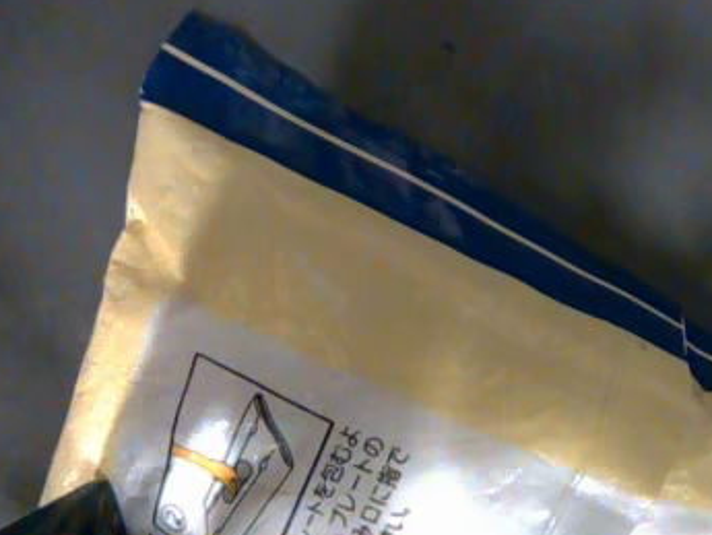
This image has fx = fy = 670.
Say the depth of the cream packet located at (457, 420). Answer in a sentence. The camera sees the cream packet located at (457, 420) at a depth of 8.7 cm.
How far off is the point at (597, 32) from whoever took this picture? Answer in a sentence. The point at (597, 32) has a depth from the camera of 8.2 cm.
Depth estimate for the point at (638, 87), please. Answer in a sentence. The camera sees the point at (638, 87) at a depth of 8.3 cm.
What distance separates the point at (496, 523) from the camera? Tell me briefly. The depth of the point at (496, 523) is 9.0 cm.
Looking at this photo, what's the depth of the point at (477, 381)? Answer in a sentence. The camera is separated from the point at (477, 381) by 8.7 cm.
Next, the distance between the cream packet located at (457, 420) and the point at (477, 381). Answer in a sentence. The 3D distance between the cream packet located at (457, 420) and the point at (477, 381) comes to 0.6 cm.
